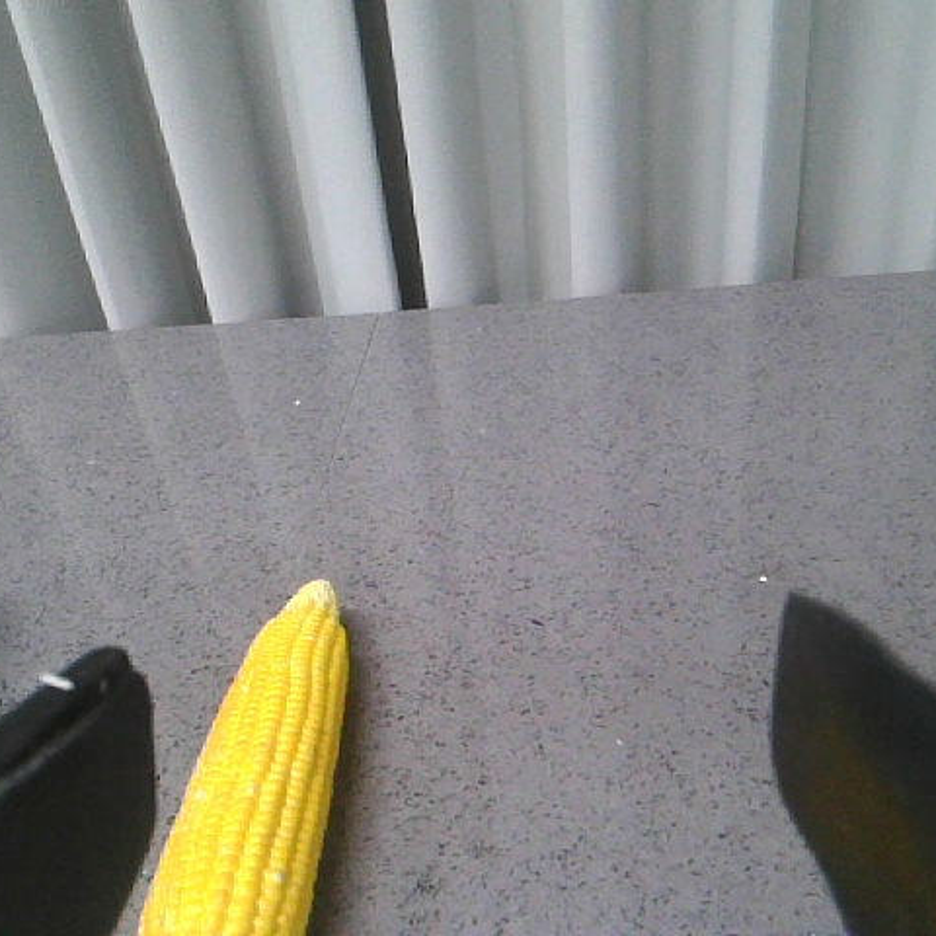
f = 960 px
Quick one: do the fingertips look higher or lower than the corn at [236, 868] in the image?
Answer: higher
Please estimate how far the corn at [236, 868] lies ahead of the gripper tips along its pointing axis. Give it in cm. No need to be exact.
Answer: 13 cm
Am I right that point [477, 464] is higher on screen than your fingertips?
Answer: yes
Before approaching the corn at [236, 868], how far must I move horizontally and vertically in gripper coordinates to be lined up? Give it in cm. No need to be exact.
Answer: left by 7 cm, then down by 15 cm
